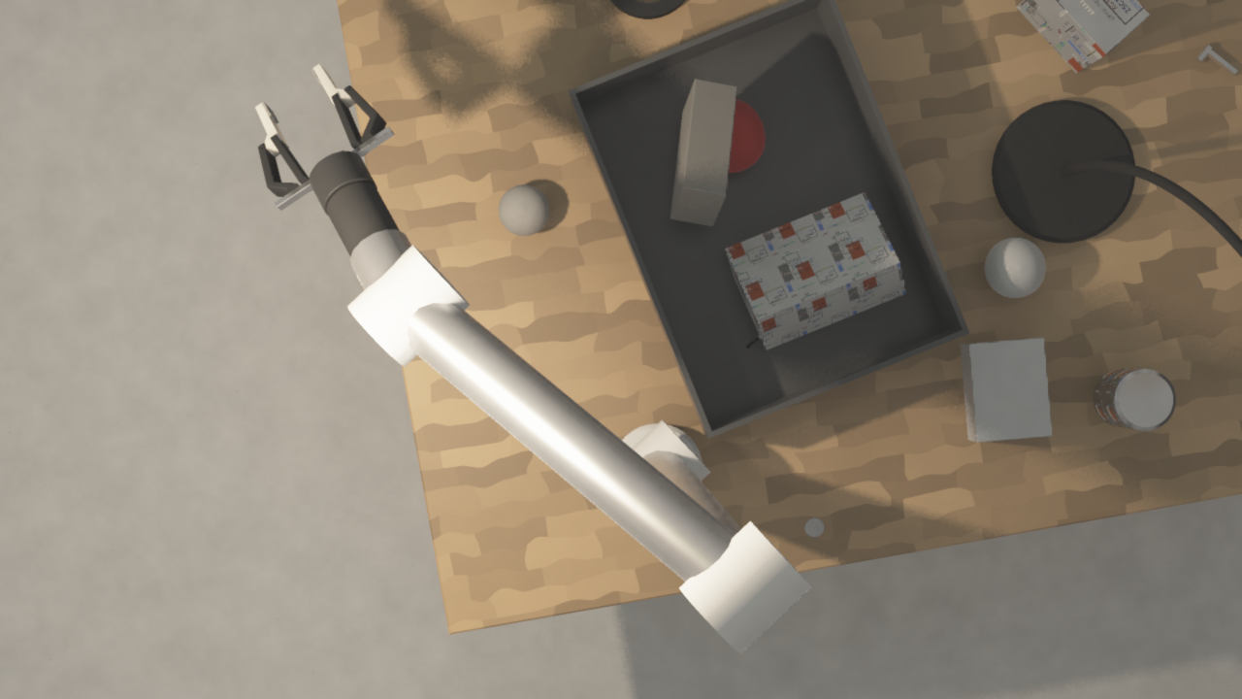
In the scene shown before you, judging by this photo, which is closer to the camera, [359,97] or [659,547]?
[659,547]

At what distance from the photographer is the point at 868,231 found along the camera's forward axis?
8.298 ft

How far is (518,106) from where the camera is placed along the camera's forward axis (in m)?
2.61

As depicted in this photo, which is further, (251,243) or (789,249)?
(251,243)

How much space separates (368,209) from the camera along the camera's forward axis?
2192mm

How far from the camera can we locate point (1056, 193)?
259.5 centimetres

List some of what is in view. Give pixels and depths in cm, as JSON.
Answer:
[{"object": "box", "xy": [1005, 389], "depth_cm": 254.4}]

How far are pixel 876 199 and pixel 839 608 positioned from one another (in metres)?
0.80

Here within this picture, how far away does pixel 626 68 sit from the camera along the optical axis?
2.49 meters

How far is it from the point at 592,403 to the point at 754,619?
0.69 m

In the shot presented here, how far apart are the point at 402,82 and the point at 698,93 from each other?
362 mm

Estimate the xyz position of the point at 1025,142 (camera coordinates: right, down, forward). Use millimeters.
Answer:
(448, -230, 2595)

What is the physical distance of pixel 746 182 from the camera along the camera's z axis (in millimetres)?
2610

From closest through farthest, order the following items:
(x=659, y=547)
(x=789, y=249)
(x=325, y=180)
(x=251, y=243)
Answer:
1. (x=659, y=547)
2. (x=325, y=180)
3. (x=789, y=249)
4. (x=251, y=243)

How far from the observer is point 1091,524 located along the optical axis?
10.558 feet

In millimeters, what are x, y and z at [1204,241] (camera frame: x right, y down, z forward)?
(652, -121, 2613)

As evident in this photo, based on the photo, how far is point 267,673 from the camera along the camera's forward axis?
321.8cm

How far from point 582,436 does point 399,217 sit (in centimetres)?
64.7
